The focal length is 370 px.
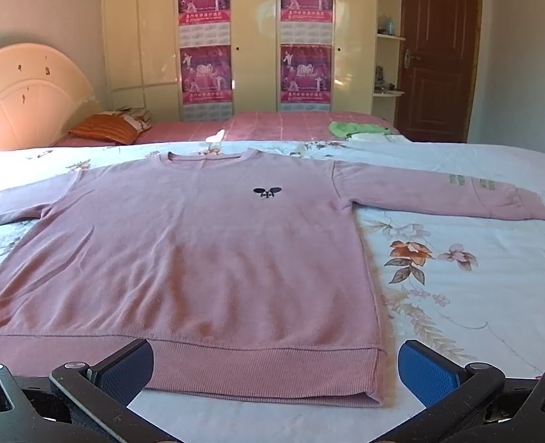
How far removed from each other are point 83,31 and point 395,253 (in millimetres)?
2624

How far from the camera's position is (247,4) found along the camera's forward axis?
7.661 feet

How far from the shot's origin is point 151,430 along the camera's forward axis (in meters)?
0.061

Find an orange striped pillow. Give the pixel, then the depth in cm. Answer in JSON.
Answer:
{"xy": [105, 130], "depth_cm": 188.3}

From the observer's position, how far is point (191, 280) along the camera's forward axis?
365mm

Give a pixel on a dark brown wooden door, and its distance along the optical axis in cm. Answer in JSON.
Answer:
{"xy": [436, 48], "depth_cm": 285.0}

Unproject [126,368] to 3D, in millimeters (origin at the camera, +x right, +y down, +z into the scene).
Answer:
(-46, 45, 104)

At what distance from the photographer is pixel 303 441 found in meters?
0.210

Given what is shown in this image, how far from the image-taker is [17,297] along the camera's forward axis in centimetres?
33.5

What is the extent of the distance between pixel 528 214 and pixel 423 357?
1.672ft

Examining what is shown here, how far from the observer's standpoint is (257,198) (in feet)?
1.728

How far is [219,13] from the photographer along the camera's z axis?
2362 mm

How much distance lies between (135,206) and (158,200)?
0.035m

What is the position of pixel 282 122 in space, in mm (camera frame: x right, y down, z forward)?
(54, -548, 2012)

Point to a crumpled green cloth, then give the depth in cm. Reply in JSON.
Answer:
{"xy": [356, 129], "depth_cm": 178.0}

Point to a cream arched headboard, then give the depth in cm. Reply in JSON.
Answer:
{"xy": [13, 98], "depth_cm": 142.3}

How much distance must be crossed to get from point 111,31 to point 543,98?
3308 mm

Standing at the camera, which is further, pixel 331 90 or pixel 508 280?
pixel 331 90

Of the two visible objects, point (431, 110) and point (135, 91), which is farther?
point (431, 110)

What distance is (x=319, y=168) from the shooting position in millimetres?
620

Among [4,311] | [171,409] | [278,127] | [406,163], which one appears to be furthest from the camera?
[278,127]
